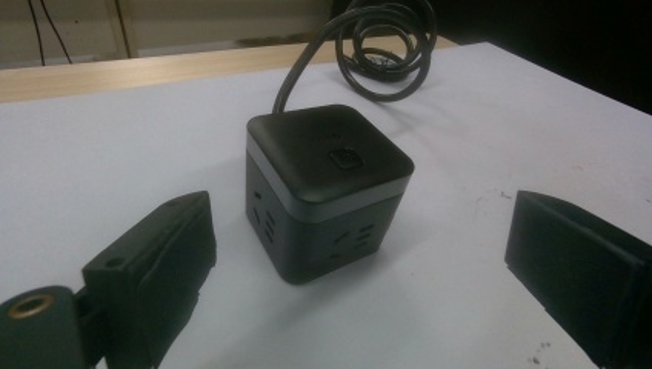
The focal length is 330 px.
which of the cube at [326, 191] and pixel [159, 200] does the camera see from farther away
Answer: Pixel [159, 200].
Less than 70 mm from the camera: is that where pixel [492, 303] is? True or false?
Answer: False.
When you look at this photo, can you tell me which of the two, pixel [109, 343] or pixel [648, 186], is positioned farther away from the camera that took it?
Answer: Pixel [648, 186].
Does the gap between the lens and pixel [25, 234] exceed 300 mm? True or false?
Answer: False.
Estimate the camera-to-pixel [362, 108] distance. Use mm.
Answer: About 293 mm.
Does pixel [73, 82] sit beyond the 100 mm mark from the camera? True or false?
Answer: True.
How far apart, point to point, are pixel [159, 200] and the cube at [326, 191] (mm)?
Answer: About 106 mm.
